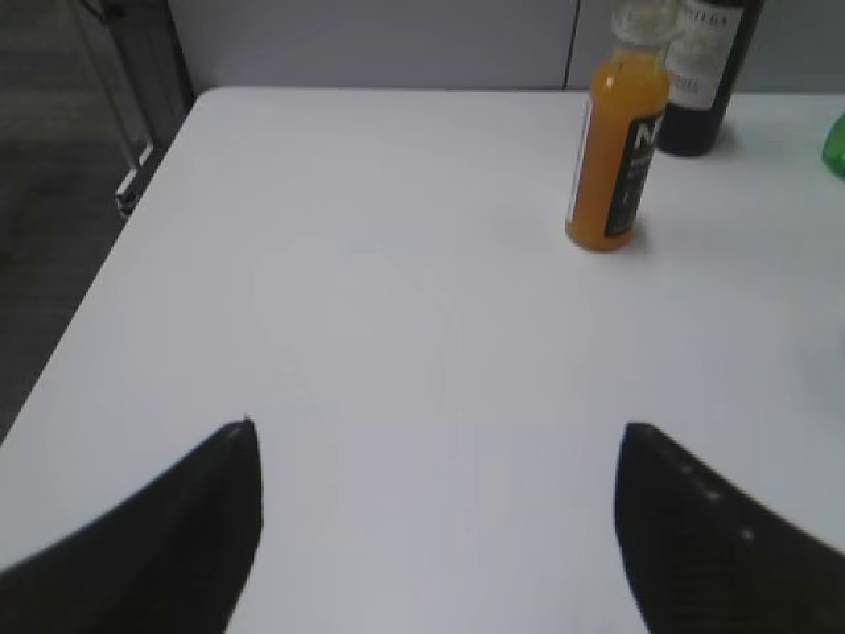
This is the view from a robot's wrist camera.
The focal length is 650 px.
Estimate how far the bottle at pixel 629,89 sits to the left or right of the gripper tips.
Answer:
118mm to the right.
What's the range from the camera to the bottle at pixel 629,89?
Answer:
392mm.
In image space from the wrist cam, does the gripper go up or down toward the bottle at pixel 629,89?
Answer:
Up.
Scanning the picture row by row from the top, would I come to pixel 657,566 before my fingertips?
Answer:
No.
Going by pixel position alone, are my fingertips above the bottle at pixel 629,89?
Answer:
No.
